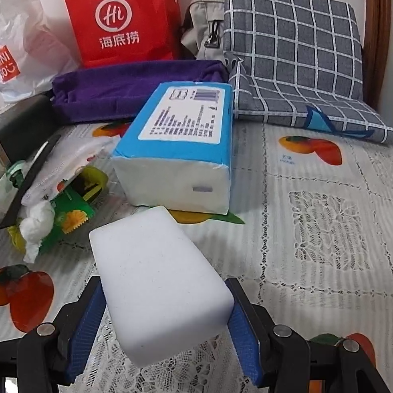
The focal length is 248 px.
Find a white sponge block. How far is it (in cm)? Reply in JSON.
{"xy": [159, 279], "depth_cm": 10.6}
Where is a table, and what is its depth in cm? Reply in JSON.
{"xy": [339, 227], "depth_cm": 17.7}
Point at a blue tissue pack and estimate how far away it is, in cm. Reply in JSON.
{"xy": [179, 147], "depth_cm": 17.4}
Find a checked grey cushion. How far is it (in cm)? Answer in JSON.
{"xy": [291, 54], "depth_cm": 31.4}
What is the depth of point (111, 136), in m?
0.310
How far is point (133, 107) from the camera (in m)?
0.310
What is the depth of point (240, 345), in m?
0.080
